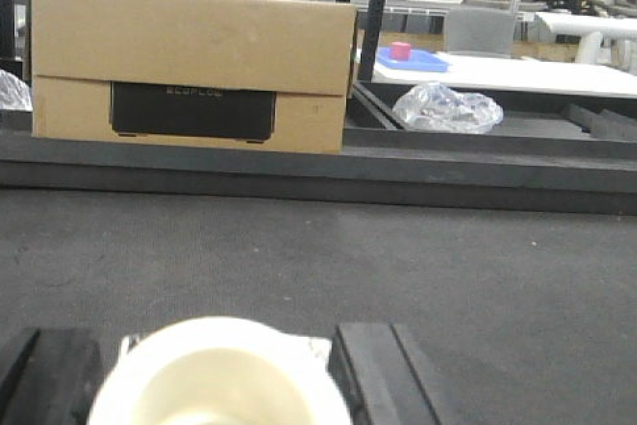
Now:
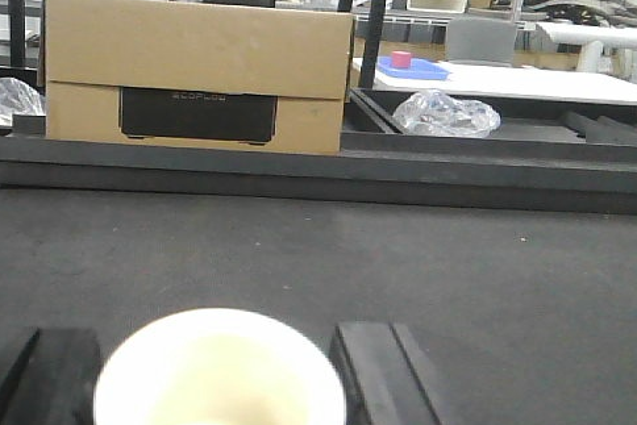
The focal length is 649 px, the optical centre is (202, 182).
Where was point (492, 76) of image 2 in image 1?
[492, 68]
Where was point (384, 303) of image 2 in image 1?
[391, 314]
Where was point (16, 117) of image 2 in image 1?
[3, 112]
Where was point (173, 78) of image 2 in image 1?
[166, 73]
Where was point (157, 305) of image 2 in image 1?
[149, 318]
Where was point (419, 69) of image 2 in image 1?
[418, 60]
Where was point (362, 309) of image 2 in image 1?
[367, 321]
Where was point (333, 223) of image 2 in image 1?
[335, 225]
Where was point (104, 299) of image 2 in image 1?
[93, 311]
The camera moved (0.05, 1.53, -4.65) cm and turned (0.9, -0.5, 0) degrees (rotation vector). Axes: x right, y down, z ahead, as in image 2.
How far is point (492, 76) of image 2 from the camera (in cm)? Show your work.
Same point in image 1: (492, 68)
Lens distortion: small
Without the rotation = (492, 68) rotated by (-0.9, 0.5, 0) degrees = (498, 78)
Parallax in x = 498 - 492 = 6 px, too small to triangulate
Depth ≈ 226.0 cm
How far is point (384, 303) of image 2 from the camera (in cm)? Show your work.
Same point in image 1: (391, 314)
Lens distortion: small
Without the rotation = (391, 314) rotated by (-0.9, 0.5, 0) degrees = (398, 325)
Parallax in y = 325 - 303 = 22 px
Pixels from centre = 325 - 182 = 143 px
Depth = (focal length · move down - pixels from centre · move ahead) / parallax = (649 · 1.53 - 143 · (-4.65)) / 22 = (992.97 - (-664.95)) / 22 = 1657.92 / 22 = 75.4 cm
